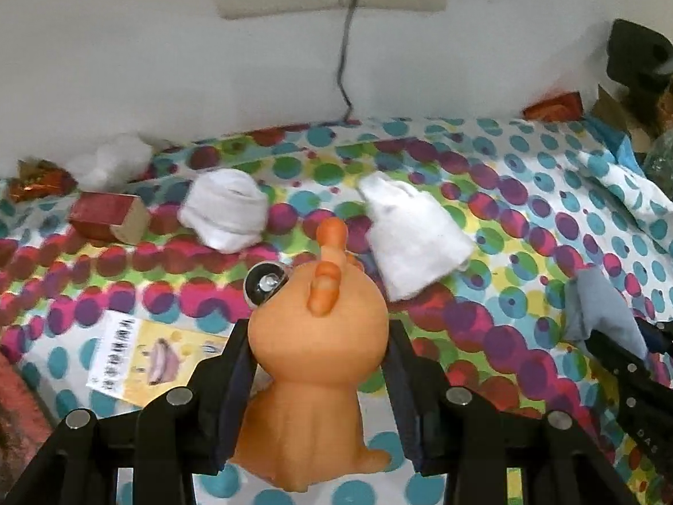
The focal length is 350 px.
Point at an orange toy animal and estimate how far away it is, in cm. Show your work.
Pixel: (319, 337)
Endpoints: (253, 355), (384, 354)
Size in the image = √((384 - 253)² + (355 - 354)²) = 131 px
Actual size ≈ 3.8 cm
Distance from the camera = focal length · actual size / size in the image = 350 · 3.8 / 131 = 10.2 cm
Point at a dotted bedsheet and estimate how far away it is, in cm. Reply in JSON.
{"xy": [545, 202], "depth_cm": 26.8}
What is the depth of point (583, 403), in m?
0.175
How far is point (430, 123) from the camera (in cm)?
31.8
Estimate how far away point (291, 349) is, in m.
0.092
